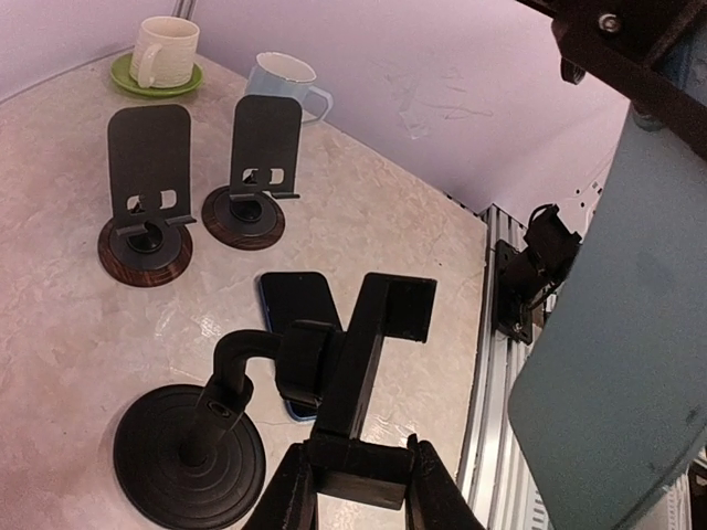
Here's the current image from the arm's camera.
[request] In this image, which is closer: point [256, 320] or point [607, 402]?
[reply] point [607, 402]
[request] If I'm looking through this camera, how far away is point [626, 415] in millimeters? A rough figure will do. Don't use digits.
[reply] seventy millimetres
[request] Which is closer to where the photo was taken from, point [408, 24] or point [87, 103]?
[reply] point [87, 103]
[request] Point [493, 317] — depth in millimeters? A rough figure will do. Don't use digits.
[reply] four hundred ninety-eight millimetres
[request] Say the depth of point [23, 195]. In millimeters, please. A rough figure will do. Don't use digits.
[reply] two hundred ninety-four millimetres
